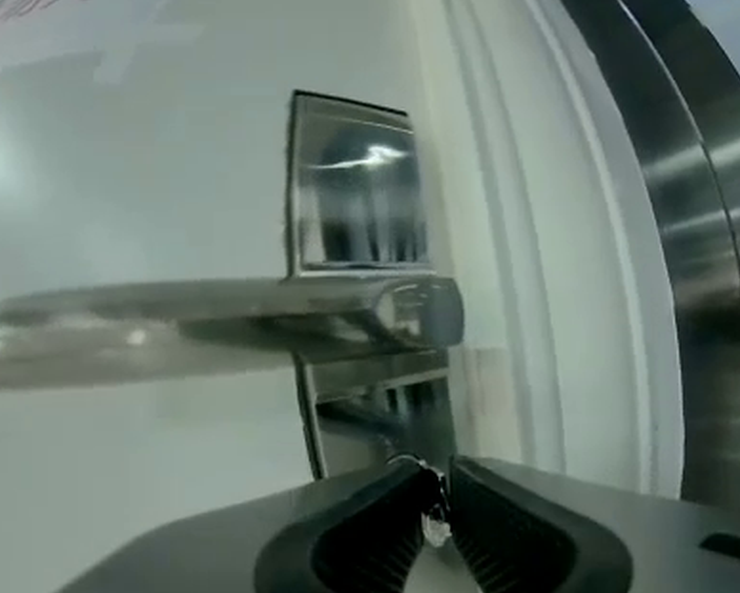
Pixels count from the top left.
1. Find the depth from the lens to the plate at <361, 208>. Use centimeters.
13.6
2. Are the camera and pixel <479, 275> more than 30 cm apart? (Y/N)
N
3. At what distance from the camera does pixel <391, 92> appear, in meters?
0.160
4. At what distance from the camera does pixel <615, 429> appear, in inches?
4.4
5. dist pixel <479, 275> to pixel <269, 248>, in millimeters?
96
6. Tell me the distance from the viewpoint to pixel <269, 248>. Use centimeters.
12.3
